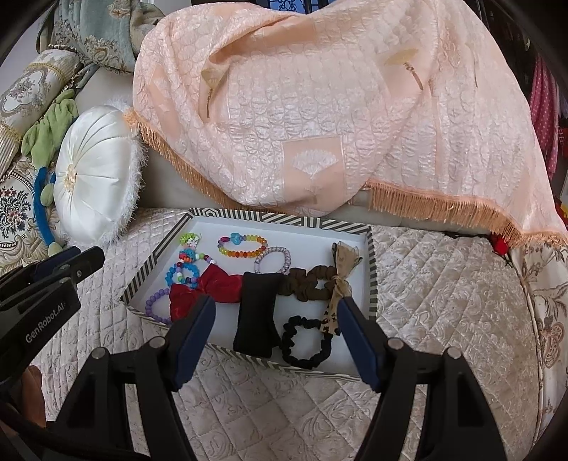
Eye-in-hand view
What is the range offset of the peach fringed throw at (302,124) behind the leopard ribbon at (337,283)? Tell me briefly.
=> It's 5.6 centimeters farther away.
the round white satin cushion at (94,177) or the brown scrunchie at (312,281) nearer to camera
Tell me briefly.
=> It looks like the brown scrunchie is nearer.
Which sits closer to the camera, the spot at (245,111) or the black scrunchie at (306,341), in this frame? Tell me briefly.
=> The black scrunchie at (306,341) is closer.
